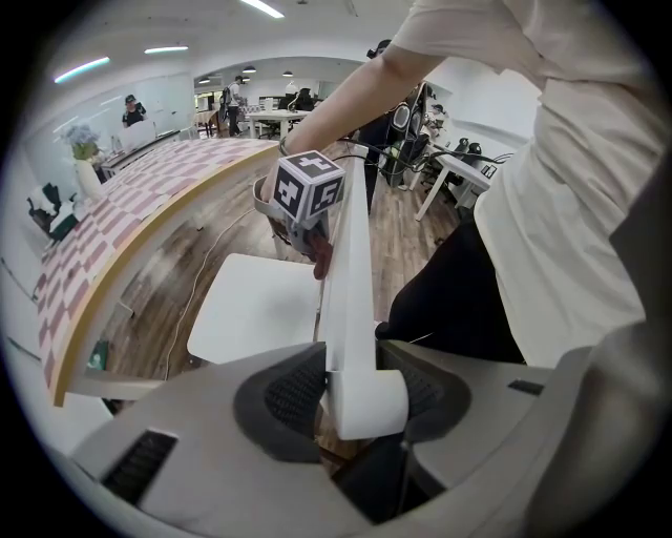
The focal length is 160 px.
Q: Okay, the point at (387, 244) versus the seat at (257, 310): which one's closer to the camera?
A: The seat at (257, 310).
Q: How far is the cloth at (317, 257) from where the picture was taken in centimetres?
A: Roughly 33 cm.
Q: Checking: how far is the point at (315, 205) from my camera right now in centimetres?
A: Roughly 19 cm.
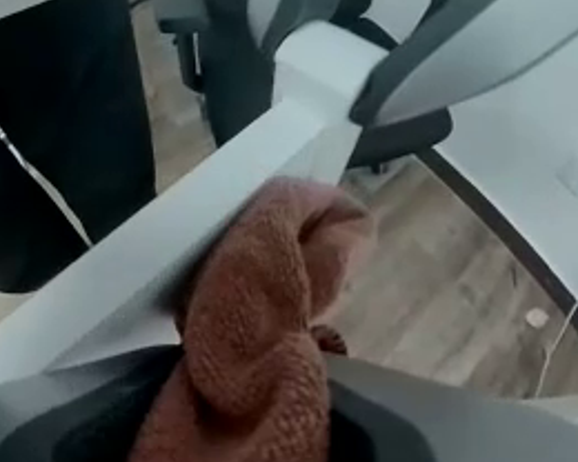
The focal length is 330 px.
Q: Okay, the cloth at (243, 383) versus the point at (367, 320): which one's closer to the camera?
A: The cloth at (243, 383).
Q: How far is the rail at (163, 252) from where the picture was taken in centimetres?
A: Roughly 8 cm.
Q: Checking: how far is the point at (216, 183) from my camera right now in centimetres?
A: Roughly 9 cm.
